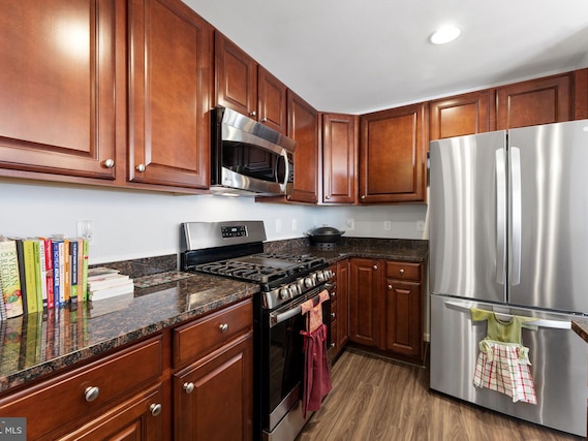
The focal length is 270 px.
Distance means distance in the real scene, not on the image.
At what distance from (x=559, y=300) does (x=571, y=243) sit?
0.34 m

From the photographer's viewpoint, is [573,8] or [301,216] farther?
[301,216]

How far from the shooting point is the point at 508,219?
1.77 m

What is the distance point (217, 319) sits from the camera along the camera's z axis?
1.13 m

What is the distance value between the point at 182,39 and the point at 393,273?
2245 millimetres

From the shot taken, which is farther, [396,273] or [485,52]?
[396,273]

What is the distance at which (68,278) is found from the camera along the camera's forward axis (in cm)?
103

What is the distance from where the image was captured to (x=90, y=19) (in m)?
1.01

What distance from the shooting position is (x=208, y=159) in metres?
1.51

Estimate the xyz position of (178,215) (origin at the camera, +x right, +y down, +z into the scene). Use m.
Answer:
(-0.73, -0.03, 1.71)

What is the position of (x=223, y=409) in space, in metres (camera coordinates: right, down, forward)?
(-0.30, 0.81, 1.17)

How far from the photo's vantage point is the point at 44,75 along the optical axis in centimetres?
89

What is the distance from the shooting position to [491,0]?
4.71 feet

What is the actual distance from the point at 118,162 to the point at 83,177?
140 mm

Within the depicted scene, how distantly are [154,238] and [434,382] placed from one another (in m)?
2.18

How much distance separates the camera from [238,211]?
2177mm

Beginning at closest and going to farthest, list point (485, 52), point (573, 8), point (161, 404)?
point (161, 404) → point (573, 8) → point (485, 52)

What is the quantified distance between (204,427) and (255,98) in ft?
5.98

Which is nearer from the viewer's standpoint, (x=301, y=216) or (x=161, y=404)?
(x=161, y=404)

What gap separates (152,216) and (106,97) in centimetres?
68

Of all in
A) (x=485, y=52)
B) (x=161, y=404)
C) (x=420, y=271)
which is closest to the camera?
(x=161, y=404)

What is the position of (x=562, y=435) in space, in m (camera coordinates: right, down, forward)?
(1.61, 1.29, 1.70)

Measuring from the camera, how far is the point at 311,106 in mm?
2651
